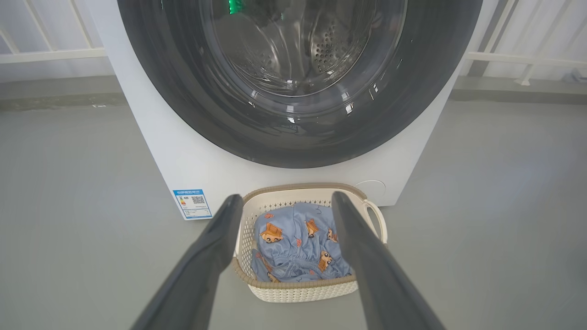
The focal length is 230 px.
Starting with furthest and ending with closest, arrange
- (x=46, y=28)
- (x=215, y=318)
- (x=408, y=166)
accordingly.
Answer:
(x=46, y=28), (x=408, y=166), (x=215, y=318)

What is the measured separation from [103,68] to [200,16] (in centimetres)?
104.5

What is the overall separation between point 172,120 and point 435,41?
0.432 meters

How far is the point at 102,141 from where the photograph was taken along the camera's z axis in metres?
0.828

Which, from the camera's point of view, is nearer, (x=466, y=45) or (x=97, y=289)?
(x=466, y=45)

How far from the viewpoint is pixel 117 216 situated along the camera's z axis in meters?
0.599

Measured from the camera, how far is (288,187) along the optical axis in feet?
1.712

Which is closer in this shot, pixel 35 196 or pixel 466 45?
pixel 466 45

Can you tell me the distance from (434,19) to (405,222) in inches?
19.28

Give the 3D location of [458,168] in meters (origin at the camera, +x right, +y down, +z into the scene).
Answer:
(0.598, 0.029, 0.789)

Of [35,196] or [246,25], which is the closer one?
[246,25]

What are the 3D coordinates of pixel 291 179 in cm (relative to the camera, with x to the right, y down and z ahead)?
(0.3, 4.5, 52.0)

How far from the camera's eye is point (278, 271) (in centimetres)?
44.7

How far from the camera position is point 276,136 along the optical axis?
1.307 ft

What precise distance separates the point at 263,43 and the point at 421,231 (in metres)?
0.585

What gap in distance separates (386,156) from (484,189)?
480mm

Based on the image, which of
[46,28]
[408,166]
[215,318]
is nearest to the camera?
[215,318]

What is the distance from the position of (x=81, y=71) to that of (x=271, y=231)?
1.202m

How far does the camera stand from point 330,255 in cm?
46.2

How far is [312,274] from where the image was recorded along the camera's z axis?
44.4 centimetres

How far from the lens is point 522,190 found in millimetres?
709

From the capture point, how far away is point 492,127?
102.7cm

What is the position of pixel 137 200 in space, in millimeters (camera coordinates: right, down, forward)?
(-434, 112, 640)
